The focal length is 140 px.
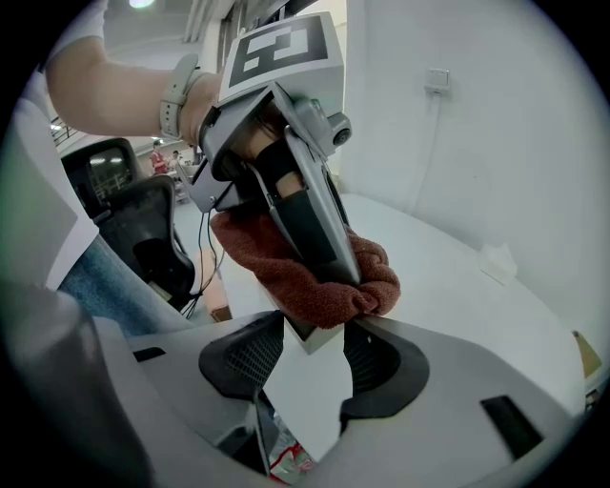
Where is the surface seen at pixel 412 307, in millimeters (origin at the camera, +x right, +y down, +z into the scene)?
(165, 106, 195)

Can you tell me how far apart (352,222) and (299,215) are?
1.193ft

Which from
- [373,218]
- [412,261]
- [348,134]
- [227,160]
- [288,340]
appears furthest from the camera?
[373,218]

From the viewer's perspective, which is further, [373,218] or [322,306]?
[373,218]

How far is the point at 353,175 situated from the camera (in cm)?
61.9

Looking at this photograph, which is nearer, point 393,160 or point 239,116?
point 239,116

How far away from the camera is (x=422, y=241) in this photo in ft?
1.144

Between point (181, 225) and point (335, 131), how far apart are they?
2.654 metres

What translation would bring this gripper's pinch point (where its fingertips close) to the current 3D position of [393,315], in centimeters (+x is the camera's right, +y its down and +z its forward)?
(13.2, 5.9, 8.1)

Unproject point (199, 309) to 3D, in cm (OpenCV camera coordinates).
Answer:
(-74.8, 45.0, 77.7)

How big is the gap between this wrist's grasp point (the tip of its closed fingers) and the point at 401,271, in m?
0.248

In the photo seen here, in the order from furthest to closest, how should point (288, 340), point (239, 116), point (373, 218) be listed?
point (373, 218)
point (288, 340)
point (239, 116)

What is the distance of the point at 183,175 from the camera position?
0.368 ft

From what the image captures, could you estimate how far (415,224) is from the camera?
430 millimetres

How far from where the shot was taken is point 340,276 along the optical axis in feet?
0.340

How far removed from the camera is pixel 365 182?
1.956ft

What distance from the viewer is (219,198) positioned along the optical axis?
11.2 cm

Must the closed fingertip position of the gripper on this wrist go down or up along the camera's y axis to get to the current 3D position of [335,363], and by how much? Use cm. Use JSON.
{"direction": "down", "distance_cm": 9.4}

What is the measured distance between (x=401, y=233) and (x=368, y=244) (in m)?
0.350

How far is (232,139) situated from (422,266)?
37.6cm

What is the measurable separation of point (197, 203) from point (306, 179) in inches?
4.38

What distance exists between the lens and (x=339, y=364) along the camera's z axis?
0.465 feet

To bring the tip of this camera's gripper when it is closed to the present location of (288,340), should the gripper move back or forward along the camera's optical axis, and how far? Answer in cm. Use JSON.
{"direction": "forward", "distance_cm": 5.9}

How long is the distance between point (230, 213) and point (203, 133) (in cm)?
6.7

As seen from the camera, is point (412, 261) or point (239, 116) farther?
point (412, 261)

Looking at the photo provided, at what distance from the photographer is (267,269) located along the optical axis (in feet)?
0.324

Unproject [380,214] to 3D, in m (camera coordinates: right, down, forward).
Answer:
(0.248, -0.098, 0.479)
